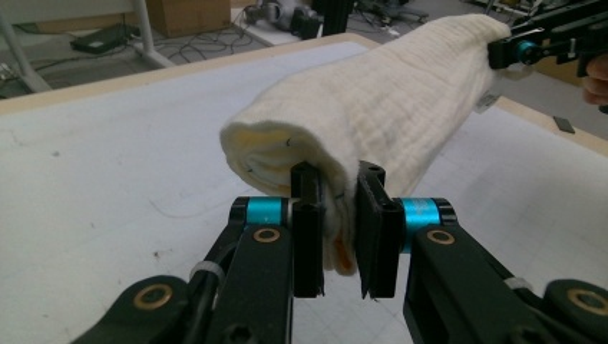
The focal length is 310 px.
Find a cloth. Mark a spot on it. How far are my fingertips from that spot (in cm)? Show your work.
Where the fingertips would meet: pixel (330, 192), depth: about 11.4 cm
Cloth: pixel (374, 108), depth: about 16.3 cm
Ahead = object depth - fingertip depth = 16.3 - 11.4 = 4.9 cm
Right of the fingertips: about 2.7 cm
Down from the fingertips: about -4.1 cm
Total distance = sqrt(ahead^2 + right^2 + down^2) = sqrt(4.9^2 + 2.7^2 + (-4.1)^2) = 6.9 cm
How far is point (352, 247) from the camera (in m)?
0.100
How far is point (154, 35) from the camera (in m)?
2.168
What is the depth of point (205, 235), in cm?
23.4
